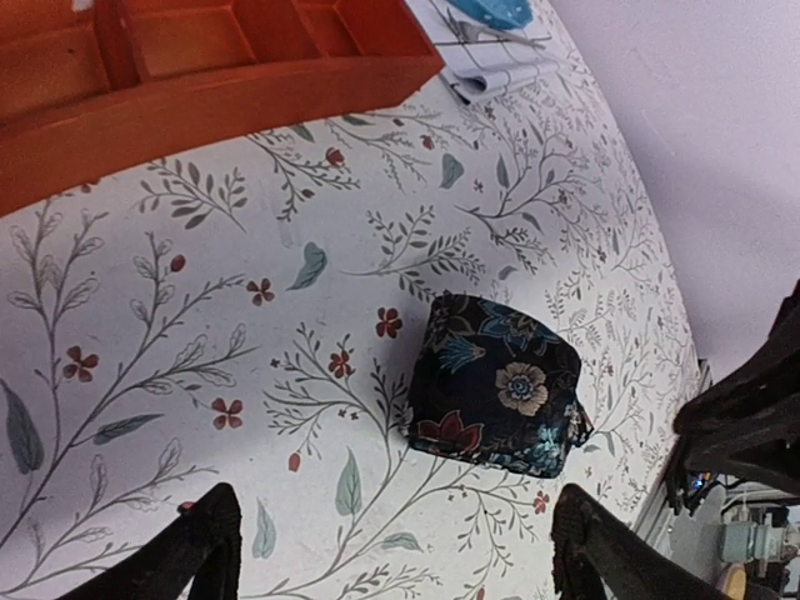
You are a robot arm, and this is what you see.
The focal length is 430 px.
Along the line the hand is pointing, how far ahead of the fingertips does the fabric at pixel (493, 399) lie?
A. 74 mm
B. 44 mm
A
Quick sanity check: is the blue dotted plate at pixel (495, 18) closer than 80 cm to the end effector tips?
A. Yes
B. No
A
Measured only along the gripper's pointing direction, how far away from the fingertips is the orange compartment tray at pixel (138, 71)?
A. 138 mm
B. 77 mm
B
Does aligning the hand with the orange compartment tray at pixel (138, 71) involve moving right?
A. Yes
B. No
B
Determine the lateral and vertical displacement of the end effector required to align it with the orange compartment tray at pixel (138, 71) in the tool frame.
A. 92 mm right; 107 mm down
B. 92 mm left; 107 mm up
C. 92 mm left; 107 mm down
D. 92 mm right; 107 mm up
B
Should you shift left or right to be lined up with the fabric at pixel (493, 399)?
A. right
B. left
A
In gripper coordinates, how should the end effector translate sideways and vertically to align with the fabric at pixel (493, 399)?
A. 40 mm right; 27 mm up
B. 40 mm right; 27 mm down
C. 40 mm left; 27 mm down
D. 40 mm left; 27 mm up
B
